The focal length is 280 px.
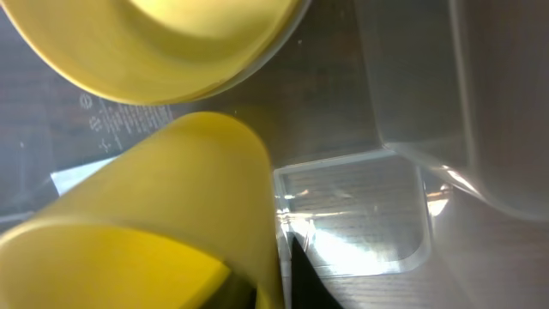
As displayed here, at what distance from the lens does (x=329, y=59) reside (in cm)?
14.2

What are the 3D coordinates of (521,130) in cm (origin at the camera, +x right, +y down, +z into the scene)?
(11.9, -1.1, 13.2)

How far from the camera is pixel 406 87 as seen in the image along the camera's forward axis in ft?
0.46

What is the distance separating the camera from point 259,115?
157 millimetres

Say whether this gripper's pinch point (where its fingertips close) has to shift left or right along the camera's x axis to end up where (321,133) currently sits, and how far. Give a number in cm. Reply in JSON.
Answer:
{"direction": "right", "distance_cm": 2.7}

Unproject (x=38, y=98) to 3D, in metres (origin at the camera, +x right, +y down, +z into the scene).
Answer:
(-0.158, -0.037, 0.187)

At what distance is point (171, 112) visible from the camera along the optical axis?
16.6 centimetres

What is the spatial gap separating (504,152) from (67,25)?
0.670ft

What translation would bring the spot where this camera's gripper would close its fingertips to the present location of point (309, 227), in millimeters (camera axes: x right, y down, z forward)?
(22, 9, 72)

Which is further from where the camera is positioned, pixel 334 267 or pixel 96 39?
pixel 334 267

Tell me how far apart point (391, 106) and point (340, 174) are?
44 millimetres

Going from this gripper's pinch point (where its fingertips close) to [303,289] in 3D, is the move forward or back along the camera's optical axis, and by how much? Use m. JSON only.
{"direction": "back", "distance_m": 0.033}

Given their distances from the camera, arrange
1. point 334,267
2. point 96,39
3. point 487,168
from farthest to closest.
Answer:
1. point 334,267
2. point 487,168
3. point 96,39

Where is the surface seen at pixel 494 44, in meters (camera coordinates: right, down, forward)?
(0.102, -0.050, 0.126)

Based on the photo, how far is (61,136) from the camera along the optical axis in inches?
7.47

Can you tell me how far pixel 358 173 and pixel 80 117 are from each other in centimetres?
18.0

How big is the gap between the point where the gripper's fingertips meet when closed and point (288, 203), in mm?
72

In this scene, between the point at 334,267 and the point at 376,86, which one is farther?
the point at 334,267

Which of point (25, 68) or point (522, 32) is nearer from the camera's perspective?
point (522, 32)

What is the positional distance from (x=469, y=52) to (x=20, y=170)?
0.30 metres

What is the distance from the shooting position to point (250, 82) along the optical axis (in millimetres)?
154

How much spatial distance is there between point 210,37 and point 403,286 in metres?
0.17

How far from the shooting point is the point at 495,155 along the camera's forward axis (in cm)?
13.7

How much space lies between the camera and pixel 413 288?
0.16 m

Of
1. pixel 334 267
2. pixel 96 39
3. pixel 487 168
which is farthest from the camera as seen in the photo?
pixel 334 267

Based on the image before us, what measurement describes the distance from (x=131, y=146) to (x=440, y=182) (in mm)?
183

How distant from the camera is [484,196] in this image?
14.2 centimetres
